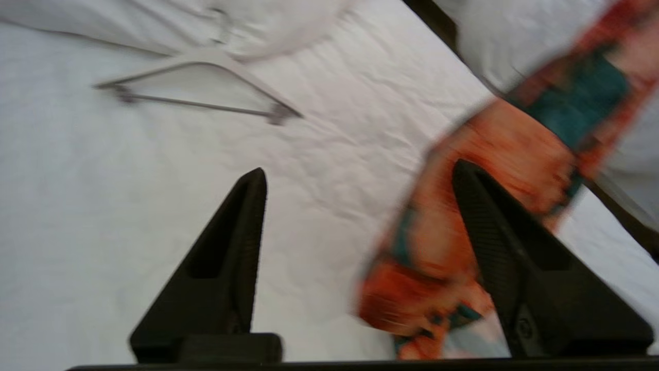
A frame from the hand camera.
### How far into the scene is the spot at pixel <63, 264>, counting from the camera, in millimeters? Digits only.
522

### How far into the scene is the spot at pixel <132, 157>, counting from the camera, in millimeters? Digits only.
643

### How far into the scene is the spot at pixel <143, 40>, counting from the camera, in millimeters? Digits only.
746

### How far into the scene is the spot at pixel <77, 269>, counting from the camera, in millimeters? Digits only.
521

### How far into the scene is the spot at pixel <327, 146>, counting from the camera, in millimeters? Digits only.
722

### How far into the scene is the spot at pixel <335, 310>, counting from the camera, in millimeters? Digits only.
537

